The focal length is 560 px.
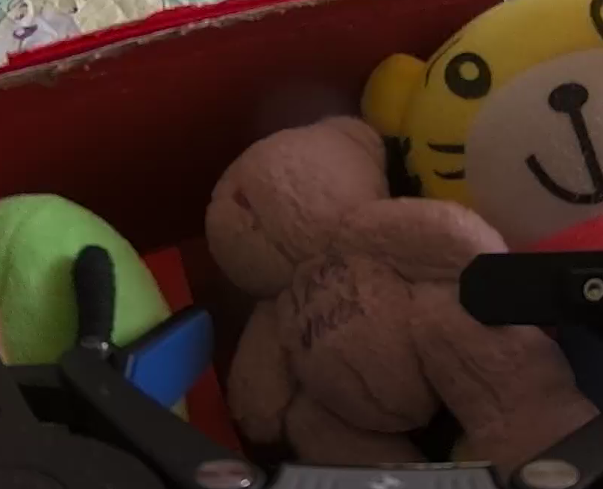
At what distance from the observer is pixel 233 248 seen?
0.559ft

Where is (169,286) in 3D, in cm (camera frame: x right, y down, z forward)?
(-5.1, 1.7, 21.2)

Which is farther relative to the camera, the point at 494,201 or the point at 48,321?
the point at 494,201

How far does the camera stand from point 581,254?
0.350 feet

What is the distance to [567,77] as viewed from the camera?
15.1 centimetres

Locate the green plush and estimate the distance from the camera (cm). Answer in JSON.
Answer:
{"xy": [30, 272], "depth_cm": 12.6}

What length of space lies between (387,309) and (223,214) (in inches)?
2.34

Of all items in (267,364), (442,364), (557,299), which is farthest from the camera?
(267,364)

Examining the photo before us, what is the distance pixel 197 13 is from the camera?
17.5cm

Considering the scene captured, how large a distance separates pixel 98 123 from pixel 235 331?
0.302ft

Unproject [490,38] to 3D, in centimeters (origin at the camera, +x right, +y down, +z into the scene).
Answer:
(6.2, -6.9, 16.9)

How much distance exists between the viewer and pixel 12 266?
0.415ft

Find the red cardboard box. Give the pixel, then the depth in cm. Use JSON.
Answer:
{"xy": [223, 19], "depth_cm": 17.4}

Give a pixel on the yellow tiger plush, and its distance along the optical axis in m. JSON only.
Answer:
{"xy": [581, 123], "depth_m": 0.148}

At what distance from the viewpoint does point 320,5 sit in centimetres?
18.2

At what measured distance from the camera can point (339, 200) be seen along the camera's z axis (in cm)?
16.5

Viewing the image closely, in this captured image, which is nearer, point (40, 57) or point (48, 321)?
point (48, 321)

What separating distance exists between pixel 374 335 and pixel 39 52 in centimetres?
14.1

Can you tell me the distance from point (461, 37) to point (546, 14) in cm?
3.3

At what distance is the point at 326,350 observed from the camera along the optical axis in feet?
0.486
